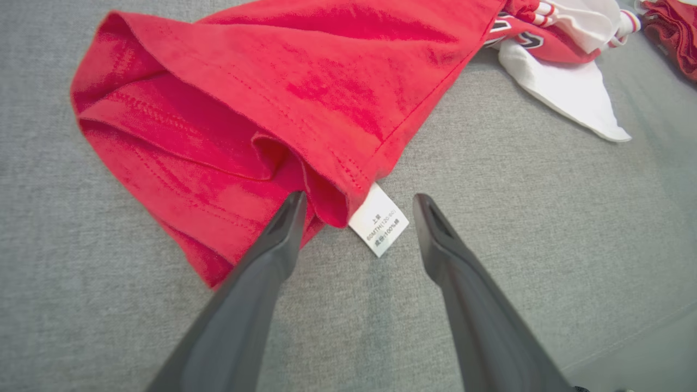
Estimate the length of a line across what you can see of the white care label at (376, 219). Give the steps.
Real size ≈ 2.5 cm
Edge pixels: (359, 236), (395, 203)
Apparent size = √((395 − 359)² + (236 − 203)²) = 49 px
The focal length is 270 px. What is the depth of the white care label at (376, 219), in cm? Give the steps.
Distance from the camera = focal length × real size / apparent size = 270 × 2.5 / 49 = 13.8 cm
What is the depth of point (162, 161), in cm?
11.6
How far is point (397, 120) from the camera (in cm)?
13.9
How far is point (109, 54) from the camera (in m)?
0.105
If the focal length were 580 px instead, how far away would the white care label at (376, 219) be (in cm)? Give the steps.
Distance from the camera = focal length × real size / apparent size = 580 × 2.5 / 49 = 29.6 cm
